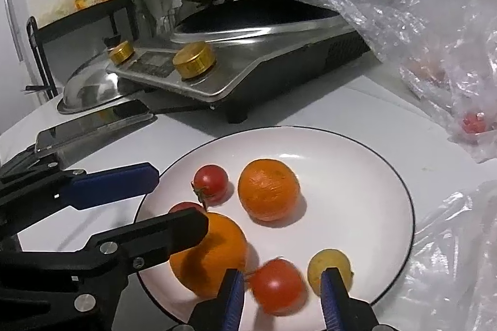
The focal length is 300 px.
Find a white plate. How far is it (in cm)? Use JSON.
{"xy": [344, 173], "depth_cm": 21.5}
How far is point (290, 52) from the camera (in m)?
0.27
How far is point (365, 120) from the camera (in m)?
0.30
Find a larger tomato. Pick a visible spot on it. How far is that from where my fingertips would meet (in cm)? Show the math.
Where the fingertips would meet: at (284, 280), depth ≈ 12.9 cm
Larger tomato: at (277, 286), depth ≈ 14.0 cm
Ahead = object depth - fingertip depth = 14.0 - 12.9 = 1.1 cm
Right of the fingertips ≈ -0.3 cm
Down from the fingertips ≈ 0.6 cm
Distance = √(ahead² + right² + down²) = √(1.1² + (-0.3)² + 0.6²) = 1.3 cm
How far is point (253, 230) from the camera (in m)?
0.20
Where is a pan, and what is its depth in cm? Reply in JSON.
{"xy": [270, 10], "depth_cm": 36.0}
